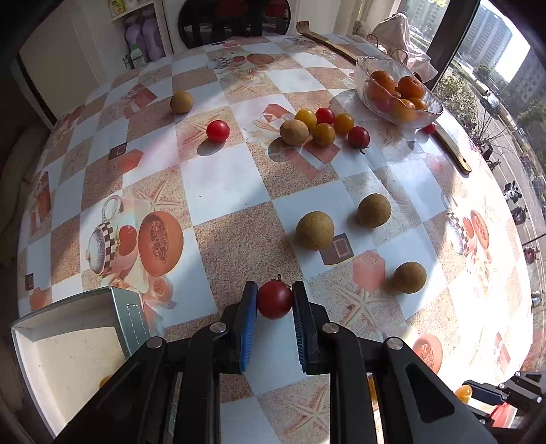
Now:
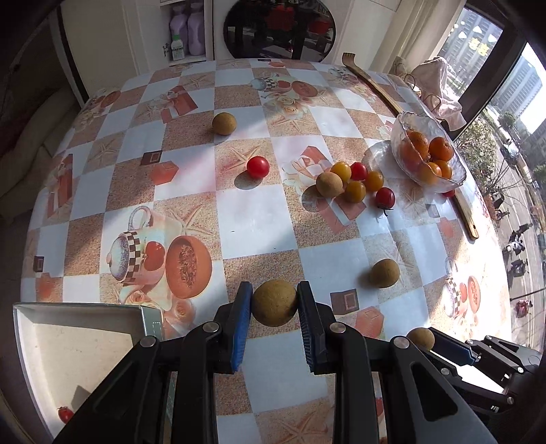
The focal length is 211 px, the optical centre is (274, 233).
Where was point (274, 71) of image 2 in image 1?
[228, 50]
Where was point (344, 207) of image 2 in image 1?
[316, 152]
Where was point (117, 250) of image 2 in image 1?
[94, 244]
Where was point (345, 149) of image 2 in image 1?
[309, 101]
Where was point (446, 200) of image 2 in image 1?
[428, 138]
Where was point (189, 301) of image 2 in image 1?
[165, 277]
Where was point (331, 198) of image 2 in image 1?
[300, 146]
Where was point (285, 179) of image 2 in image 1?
[248, 137]
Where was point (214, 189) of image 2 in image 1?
[178, 162]
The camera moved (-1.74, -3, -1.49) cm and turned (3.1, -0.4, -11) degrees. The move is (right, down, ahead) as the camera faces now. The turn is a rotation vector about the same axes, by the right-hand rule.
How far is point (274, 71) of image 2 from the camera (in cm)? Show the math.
In image 1: (228, 50)
Lens distortion: too large to triangulate
Depth ≈ 29.0 cm
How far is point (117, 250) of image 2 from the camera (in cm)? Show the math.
In image 1: (94, 244)
Lens distortion: too large to triangulate
Depth ≈ 15.8 cm
